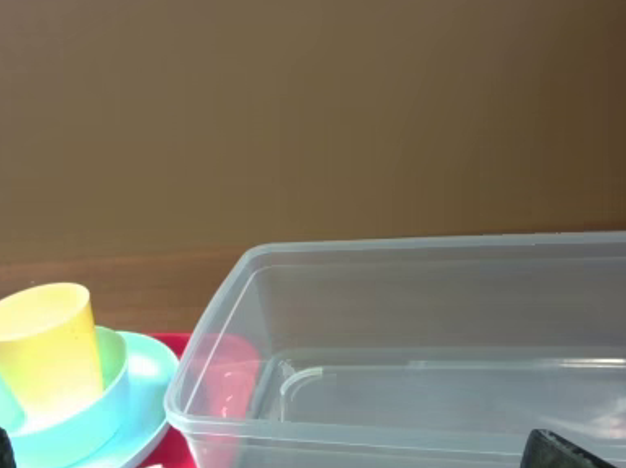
Q: If someone blew on the cup from the side facing away from the middle of the photo, which way would it drift in the image, right or left?
A: Right.
Q: From the middle of the image, which direction, left or right, should a sideways sweep go so that it reaches the border having never met the cup?
A: Right.
